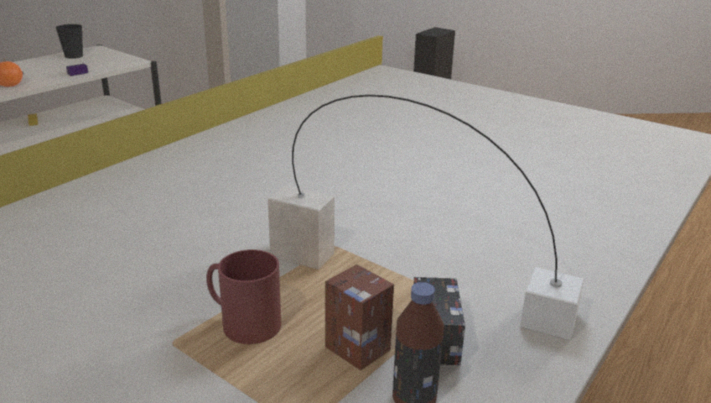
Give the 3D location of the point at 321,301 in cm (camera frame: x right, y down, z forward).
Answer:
(-5.7, 16.9, 112.8)

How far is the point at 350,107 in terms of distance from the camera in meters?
2.016

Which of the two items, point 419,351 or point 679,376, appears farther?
point 679,376

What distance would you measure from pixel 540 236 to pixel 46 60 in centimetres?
144.9

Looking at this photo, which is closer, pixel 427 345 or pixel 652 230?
pixel 427 345

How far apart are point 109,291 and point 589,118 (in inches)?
56.79

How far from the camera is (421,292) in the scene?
845 mm

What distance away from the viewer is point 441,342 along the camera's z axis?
2.863 feet

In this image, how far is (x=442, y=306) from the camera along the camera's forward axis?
39.34 inches

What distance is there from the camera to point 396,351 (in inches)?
34.96

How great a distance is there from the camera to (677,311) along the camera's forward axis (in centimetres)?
226.5

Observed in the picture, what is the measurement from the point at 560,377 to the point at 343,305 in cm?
33.4

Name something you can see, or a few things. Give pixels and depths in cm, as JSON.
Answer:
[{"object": "box", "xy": [359, 316], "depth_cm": 93.6}, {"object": "mug", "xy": [248, 299], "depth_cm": 98.7}, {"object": "bottle", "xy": [417, 348], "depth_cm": 85.7}]

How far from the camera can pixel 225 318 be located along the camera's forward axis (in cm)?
102.2

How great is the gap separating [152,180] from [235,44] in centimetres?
119.3

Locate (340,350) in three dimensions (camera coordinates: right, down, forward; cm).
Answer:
(-2.2, 22.1, 99.5)

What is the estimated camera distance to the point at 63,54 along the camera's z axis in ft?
6.469

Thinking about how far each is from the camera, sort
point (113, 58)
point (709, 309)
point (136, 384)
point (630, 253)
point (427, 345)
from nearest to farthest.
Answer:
point (427, 345) → point (136, 384) → point (630, 253) → point (113, 58) → point (709, 309)
